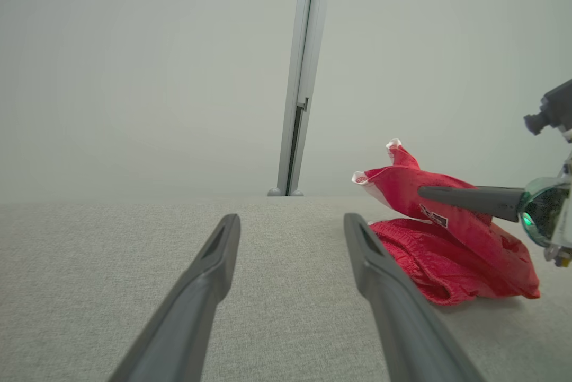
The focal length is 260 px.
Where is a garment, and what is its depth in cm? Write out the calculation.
Position in the image: (436, 260)
Endpoints: (387, 166), (497, 298)
Apparent span = sqrt((497 - 387)^2 + (298 - 166)^2) = 172 px
True span: about 17.7 cm
Depth = focal length * true span / apparent span = 260 * 17.7 / 172 = 26.8 cm
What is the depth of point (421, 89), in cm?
71.6
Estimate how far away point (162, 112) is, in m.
0.598
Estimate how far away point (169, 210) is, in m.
0.357
